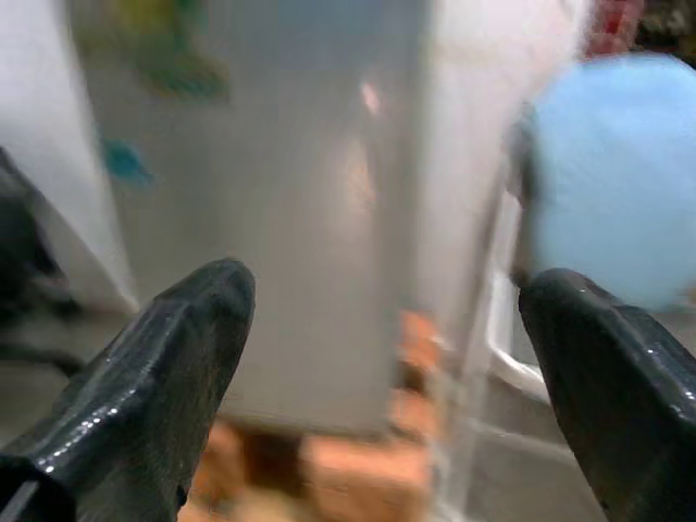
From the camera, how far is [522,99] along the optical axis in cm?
90.3

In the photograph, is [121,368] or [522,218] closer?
[121,368]

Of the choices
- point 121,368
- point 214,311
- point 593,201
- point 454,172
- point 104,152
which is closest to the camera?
point 121,368

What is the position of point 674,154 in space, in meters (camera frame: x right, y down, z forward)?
(0.550, -0.168, 0.734)

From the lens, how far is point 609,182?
2.498 ft

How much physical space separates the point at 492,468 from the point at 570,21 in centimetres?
92.0

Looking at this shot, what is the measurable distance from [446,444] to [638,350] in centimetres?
97.5

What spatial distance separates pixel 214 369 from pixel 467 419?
0.882 metres

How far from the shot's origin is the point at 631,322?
0.234ft

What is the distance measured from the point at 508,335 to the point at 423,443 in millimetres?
276

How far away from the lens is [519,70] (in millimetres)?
883

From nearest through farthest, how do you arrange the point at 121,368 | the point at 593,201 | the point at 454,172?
the point at 121,368 < the point at 593,201 < the point at 454,172

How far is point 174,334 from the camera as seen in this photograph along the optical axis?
0.068 metres

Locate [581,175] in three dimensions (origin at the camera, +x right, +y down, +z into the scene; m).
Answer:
(0.414, -0.140, 0.773)

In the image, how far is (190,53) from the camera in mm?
518

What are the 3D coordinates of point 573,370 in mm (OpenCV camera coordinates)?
(42, 21, 81)

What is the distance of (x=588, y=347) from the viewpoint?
0.076 m

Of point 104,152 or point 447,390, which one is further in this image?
point 447,390

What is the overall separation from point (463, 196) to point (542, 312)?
0.951 m

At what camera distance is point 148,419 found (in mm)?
61

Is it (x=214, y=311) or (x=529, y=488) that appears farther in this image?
(x=529, y=488)

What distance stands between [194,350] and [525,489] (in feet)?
3.403

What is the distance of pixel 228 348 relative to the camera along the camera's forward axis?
0.091 metres
